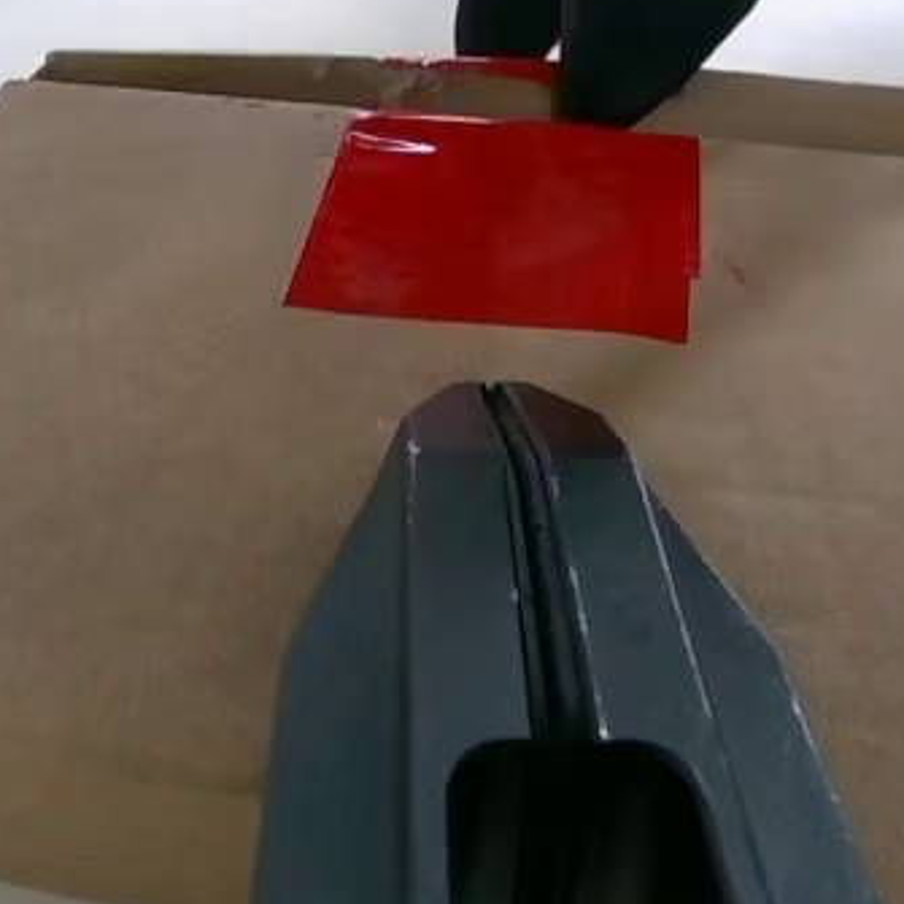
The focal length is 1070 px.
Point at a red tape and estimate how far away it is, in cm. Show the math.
Pixel: (454, 217)
Endpoints: (319, 206), (698, 238)
Apparent size = √((698 − 319)² + (238 − 206)²) = 380 px
Actual size ≈ 4.5 cm
Distance = focal length × actual size ÷ apparent size = 1070 × 4.5 ÷ 380 = 12.7 cm
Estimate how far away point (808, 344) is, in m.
0.112
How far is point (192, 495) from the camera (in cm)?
10.0
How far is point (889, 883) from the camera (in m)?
0.078
